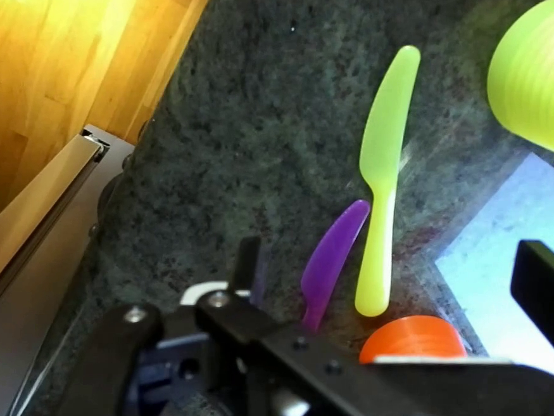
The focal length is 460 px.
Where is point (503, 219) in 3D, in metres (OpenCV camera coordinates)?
(0.143, 0.007, 0.286)

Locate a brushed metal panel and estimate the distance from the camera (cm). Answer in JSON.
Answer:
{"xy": [30, 302], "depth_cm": 67.8}

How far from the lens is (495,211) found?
282 millimetres

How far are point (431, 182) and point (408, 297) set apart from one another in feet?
0.28

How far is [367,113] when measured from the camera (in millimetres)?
248

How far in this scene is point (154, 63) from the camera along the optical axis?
3.672 ft

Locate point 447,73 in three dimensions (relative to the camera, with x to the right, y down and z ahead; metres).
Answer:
(0.089, -0.071, 0.240)

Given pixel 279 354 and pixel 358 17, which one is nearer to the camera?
pixel 279 354

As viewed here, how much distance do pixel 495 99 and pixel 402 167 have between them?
0.06 meters

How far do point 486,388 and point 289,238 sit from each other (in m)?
0.20

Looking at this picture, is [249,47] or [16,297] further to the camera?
[16,297]

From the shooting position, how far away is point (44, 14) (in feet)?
3.46

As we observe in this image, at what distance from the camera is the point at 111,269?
0.948ft

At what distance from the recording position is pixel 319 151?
258 millimetres

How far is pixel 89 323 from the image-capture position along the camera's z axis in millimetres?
309

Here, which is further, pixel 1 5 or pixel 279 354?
pixel 1 5

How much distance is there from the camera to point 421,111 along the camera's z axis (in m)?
0.25

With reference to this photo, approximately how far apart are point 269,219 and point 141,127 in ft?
3.28
